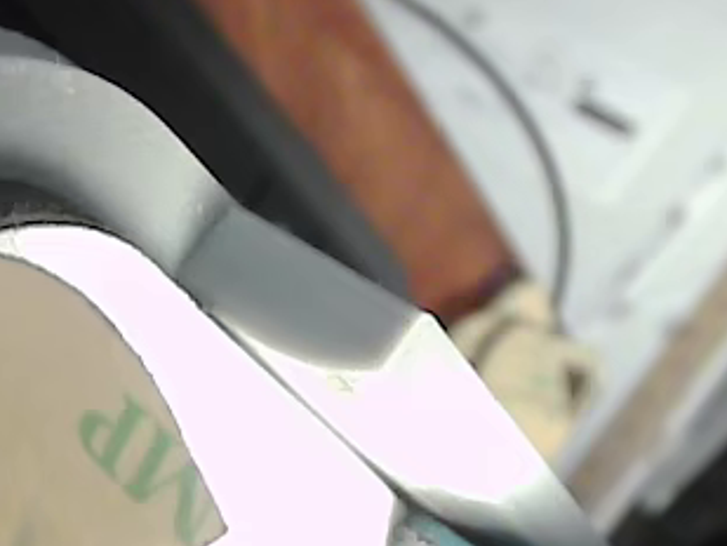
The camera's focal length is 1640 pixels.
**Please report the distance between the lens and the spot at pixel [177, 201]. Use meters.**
~0.130 meters

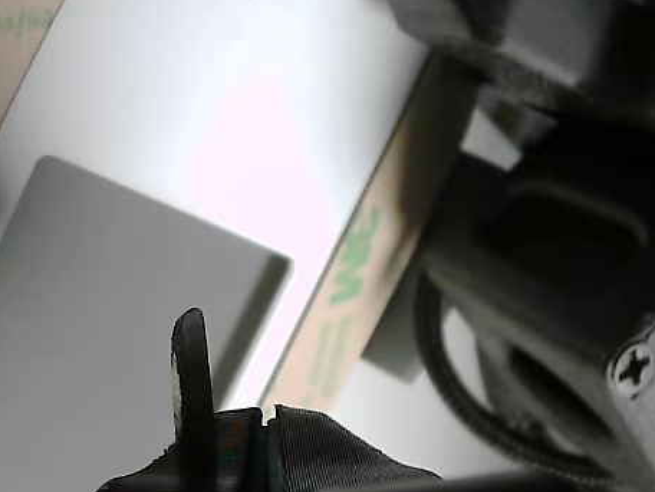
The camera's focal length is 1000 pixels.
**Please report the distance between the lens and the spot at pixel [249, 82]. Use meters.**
~0.170 meters

